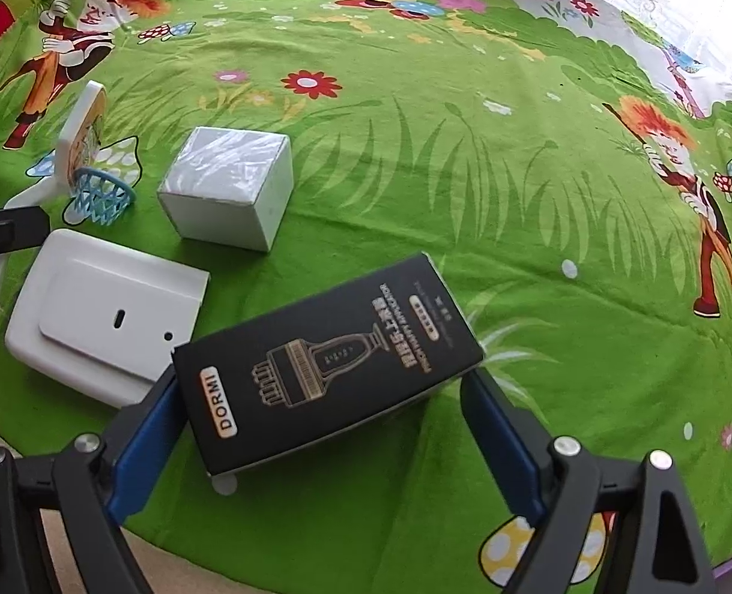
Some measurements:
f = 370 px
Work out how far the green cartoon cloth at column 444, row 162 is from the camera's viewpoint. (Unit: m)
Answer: Roughly 0.185 m.
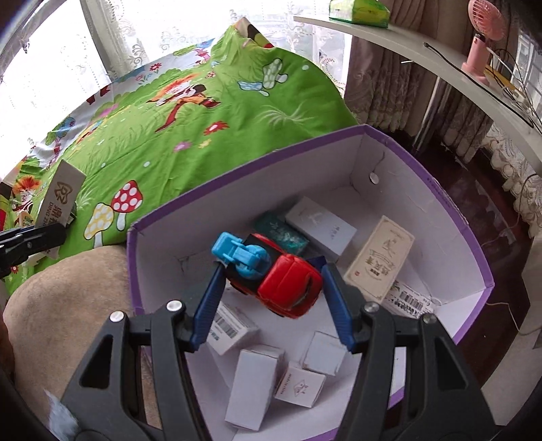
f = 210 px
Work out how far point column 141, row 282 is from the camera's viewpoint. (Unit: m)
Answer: Roughly 0.161 m.
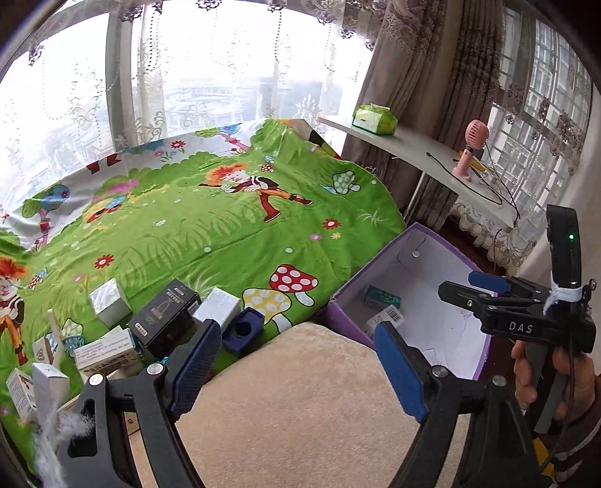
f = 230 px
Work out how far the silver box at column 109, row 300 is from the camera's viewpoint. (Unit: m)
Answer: Roughly 0.207 m.
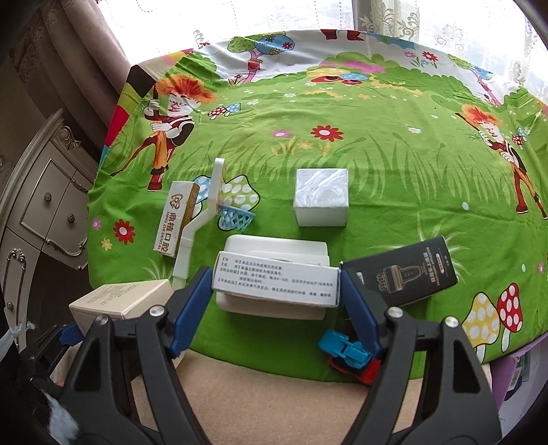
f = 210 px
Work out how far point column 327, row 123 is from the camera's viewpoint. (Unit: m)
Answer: Roughly 0.257 m.
